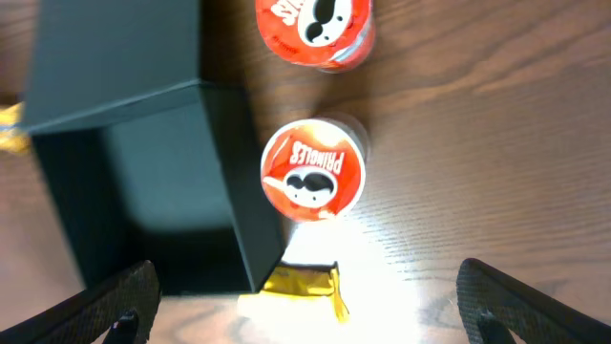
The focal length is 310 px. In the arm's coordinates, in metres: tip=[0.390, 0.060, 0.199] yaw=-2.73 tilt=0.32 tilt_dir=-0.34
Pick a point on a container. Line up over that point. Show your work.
Container: at (315, 152)
Going straight down, the gripper lands at: (344, 187)
Error right in the picture ≈ -0.020 m
Error up in the picture ≈ 0.023 m
Picture right, in the arm's axes = (cos(yaw), sin(yaw)) = (cos(-2.73), sin(-2.73)) = (-0.916, -0.400)
Picture up, in the arm's axes = (-sin(yaw), cos(yaw)) = (0.400, -0.916)
Move = error right × picture right + error up × picture up = -0.020 × (-0.916, -0.400) + 0.023 × (0.400, -0.916) = (0.028, -0.013) m
Goal = tip + move = (0.390, 0.060) + (0.028, -0.013) = (0.418, 0.047) m
Length of the move = √(0.028² + (-0.013)²) = 0.031 m
Lined up before moving (within 0.02 m)? 0.031 ≥ 0.02, so no
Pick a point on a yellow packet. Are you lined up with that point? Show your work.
Yellow packet: at (300, 288)
Going straight down, the gripper lands at: (344, 187)
Error right in the picture ≈ -0.050 m
Error up in the picture ≈ -0.131 m
Picture right, in the arm's axes = (cos(yaw), sin(yaw)) = (cos(-2.73), sin(-2.73)) = (-0.916, -0.400)
Picture up, in the arm's axes = (-sin(yaw), cos(yaw)) = (0.400, -0.916)
Move = error right × picture right + error up × picture up = -0.050 × (-0.916, -0.400) + (-0.131) × (0.400, -0.916) = (-0.007, 0.140) m
Goal = tip + move = (0.390, 0.060) + (-0.007, 0.140) = (0.383, 0.200) m
Length of the move = √((-0.007)² + 0.140²) = 0.140 m
Lined up (within 0.02 m)? 0.140 ≥ 0.02, so no
